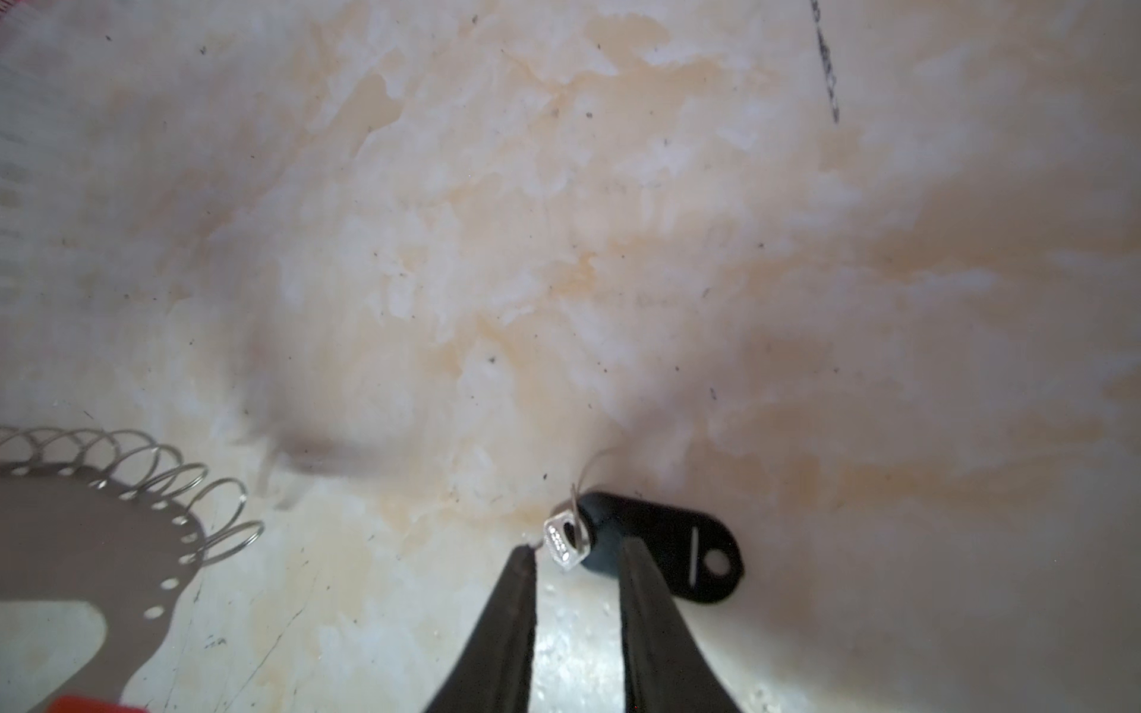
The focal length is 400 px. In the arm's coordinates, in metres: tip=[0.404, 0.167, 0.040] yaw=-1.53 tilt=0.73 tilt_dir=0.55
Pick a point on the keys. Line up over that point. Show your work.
Keys: at (563, 542)
Spot straight below the gripper: (605, 545)
Gap right in the image ≈ -0.014 m
Gap up in the image ≈ 0.000 m
Image right, in the arm's axes = (cos(yaw), sin(yaw)) = (cos(-1.53), sin(-1.53)) = (0.041, -0.999)
Image up, in the arm's axes = (-sin(yaw), cos(yaw)) = (0.999, 0.041)
Move = gap right · image right + gap up · image up = -0.014 · (0.041, -0.999) + 0.000 · (0.999, 0.041) = (-0.001, 0.014) m
New position = tip + move = (0.404, 0.167) + (-0.001, 0.014) = (0.403, 0.181) m
Length of the move = √((-0.001)² + 0.014²) = 0.014 m
Already lined up (within 0.02 m)? 0.014 < 0.02, so yes
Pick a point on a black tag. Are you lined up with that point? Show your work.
Black tag: at (676, 533)
Spot straight below the gripper: (605, 545)
Gap right in the image ≈ 0.020 m
Gap up in the image ≈ 0.005 m
Image right, in the arm's axes = (cos(yaw), sin(yaw)) = (cos(-1.53), sin(-1.53)) = (0.041, -0.999)
Image up, in the arm's axes = (-sin(yaw), cos(yaw)) = (0.999, 0.041)
Move = gap right · image right + gap up · image up = 0.020 · (0.041, -0.999) + 0.005 · (0.999, 0.041) = (0.006, -0.020) m
New position = tip + move = (0.404, 0.167) + (0.006, -0.020) = (0.410, 0.147) m
Length of the move = √(0.006² + (-0.020)²) = 0.021 m
Lined up (within 0.02 m)? 0.021 ≥ 0.02, so no
